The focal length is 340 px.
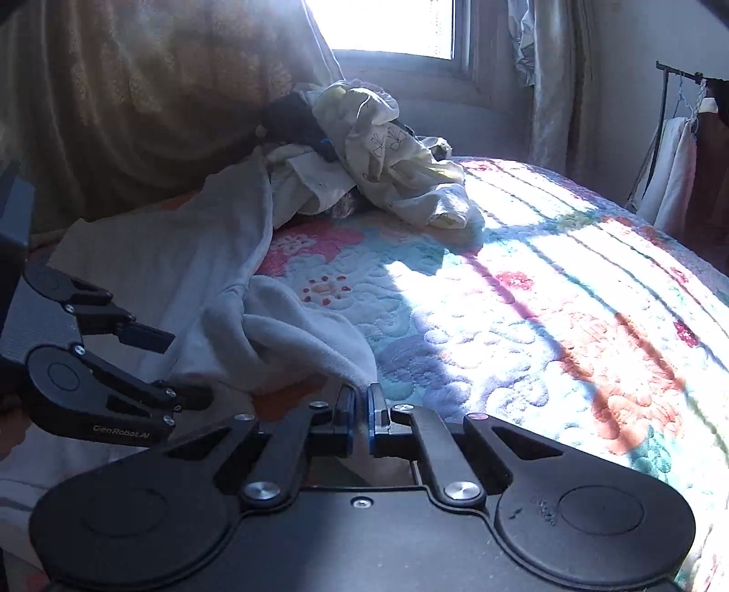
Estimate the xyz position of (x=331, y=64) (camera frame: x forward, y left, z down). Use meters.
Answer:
(0.679, 0.075, -0.630)

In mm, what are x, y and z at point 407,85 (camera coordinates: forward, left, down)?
(1050, -173, -864)

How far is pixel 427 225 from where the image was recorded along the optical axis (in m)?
0.443

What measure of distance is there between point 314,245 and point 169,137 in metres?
0.652

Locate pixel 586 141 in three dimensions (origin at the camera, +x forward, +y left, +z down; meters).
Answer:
(1.038, -0.930, -0.724)

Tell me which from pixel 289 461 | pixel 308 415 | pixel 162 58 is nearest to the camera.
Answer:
pixel 289 461

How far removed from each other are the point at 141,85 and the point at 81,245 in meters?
0.487

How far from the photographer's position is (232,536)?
45 mm

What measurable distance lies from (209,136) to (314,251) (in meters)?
0.617

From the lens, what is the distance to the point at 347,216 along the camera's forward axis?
1.528 ft

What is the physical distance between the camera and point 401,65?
3.343 ft

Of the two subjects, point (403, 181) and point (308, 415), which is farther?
point (403, 181)

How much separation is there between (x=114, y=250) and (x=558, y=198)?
0.841 meters

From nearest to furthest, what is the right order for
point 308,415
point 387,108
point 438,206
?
point 308,415 → point 438,206 → point 387,108

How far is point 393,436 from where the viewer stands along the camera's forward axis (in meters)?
0.093

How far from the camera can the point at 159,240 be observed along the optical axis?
43.5 cm

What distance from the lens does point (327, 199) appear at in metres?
0.457

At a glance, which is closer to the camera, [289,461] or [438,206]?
[289,461]

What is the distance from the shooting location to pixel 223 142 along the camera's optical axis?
733 mm

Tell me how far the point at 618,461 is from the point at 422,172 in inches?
18.66

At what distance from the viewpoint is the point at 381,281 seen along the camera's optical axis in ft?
1.097

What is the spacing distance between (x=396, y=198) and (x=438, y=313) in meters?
0.252
